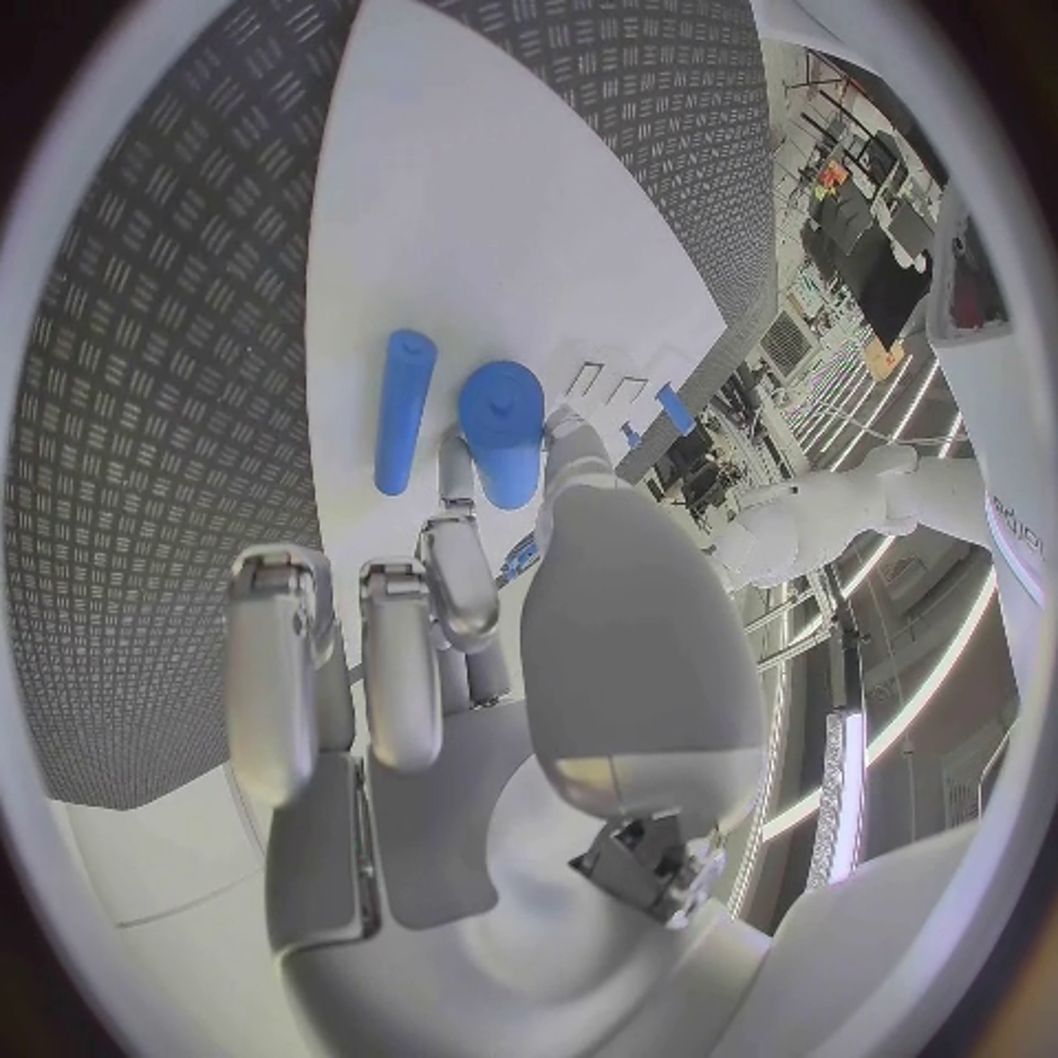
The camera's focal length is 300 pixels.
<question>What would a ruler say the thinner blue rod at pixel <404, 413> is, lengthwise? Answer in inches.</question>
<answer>The true length of the thinner blue rod at pixel <404, 413>, not its pixel size, is 1.9 inches.</answer>
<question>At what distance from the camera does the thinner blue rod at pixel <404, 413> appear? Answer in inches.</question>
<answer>The thinner blue rod at pixel <404, 413> lies at roughly 3.3 inches from the camera.</answer>
